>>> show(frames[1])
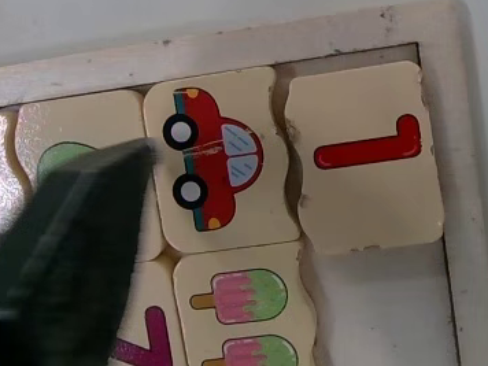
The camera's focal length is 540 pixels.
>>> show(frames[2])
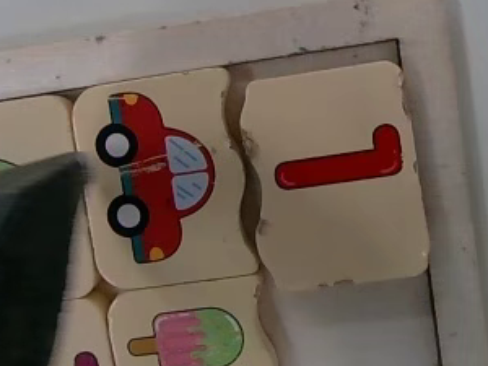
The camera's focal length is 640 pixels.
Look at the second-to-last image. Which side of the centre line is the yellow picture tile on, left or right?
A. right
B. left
A.
